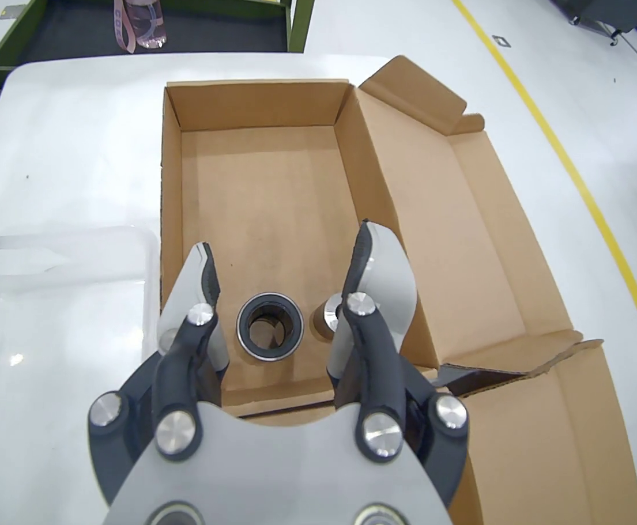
Quick check: how far is the green cart near (220,33) from the pink bottle near (134,14)?
Answer: 20.2 cm
Determine whether the pink bottle near (134,14) is positioned farther from the camera than the green cart near (220,33). Reply YES or NO.
Answer: NO
I'm wondering how far the spot at pixel (218,153) is from the spot at pixel (562,23).
Answer: 344.1 cm
So how far is the spot at pixel (51,378) from the spot at pixel (527,138)?
Answer: 194.2 cm
I want to know how far the spot at pixel (145,153) is from the spot at pixel (112,104).
Answer: 9.5 cm
